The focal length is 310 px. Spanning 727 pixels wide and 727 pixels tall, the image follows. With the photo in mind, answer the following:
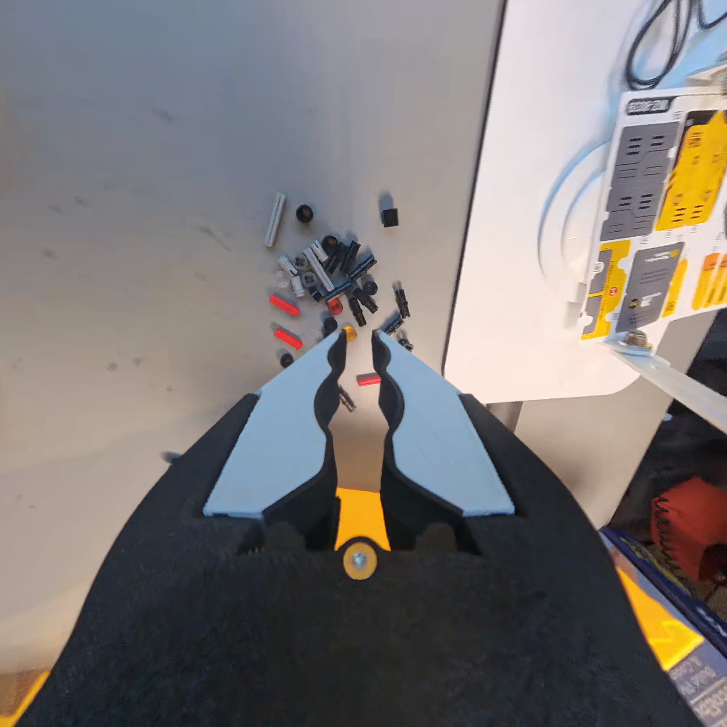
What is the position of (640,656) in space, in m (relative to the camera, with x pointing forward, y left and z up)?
(0.045, -0.041, -0.043)

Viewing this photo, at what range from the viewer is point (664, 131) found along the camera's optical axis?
153 millimetres

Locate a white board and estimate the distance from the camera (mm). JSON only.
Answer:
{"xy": [511, 275], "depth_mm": 177}

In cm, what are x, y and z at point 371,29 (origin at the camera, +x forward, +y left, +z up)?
(12.4, -0.3, 13.6)

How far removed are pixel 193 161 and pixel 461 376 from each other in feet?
0.588

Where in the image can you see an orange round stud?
(349, 333)

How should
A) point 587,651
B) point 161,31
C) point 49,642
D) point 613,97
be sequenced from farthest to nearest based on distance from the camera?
point 49,642
point 613,97
point 161,31
point 587,651

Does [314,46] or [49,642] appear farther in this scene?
[49,642]

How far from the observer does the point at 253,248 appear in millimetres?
147

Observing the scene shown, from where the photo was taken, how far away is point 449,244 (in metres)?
0.166

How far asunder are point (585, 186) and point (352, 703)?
21.7 cm

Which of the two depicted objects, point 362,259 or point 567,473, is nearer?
point 362,259

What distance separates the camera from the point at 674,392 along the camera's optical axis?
149mm

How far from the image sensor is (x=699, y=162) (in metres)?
0.166

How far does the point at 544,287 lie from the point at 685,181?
0.291 feet

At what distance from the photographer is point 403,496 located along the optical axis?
7.1cm

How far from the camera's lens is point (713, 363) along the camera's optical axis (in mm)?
1285

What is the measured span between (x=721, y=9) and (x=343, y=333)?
23.6cm

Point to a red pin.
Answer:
[368,379]

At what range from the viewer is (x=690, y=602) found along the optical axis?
0.852ft
